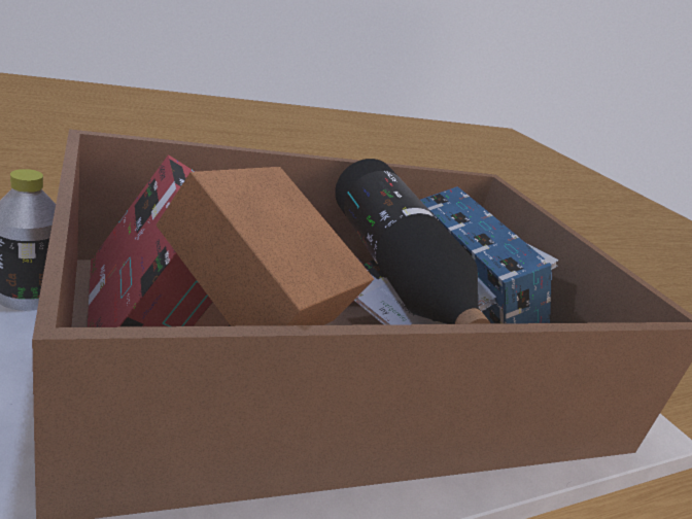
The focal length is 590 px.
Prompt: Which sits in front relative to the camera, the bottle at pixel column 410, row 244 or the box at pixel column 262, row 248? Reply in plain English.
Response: Of the bottle at pixel column 410, row 244 and the box at pixel column 262, row 248, the shallower in depth is the box.

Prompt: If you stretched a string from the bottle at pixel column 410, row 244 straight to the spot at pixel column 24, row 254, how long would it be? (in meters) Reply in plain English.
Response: The spot at pixel column 24, row 254 lies at a distance from the bottle at pixel column 410, row 244 of about 0.404 m.

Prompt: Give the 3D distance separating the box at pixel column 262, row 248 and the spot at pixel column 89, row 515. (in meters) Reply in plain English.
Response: The direct distance between the box at pixel column 262, row 248 and the spot at pixel column 89, row 515 works out to 0.240 m.

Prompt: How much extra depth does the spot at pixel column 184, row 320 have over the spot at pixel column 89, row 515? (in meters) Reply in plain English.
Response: The depth gap between the spot at pixel column 89, row 515 and the farther spot at pixel column 184, row 320 is 0.104 m.

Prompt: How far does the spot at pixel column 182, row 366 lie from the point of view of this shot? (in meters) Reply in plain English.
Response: Seen from the camera, the spot at pixel column 182, row 366 lies at a depth of 0.398 m.

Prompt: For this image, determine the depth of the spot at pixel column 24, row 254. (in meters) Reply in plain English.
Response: Measured from the camera, the spot at pixel column 24, row 254 is 0.605 m away.

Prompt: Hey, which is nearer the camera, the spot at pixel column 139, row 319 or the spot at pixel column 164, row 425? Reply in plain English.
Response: Weighing the spot at pixel column 139, row 319 against the spot at pixel column 164, row 425 for camera distance, the nearer is the spot at pixel column 164, row 425.

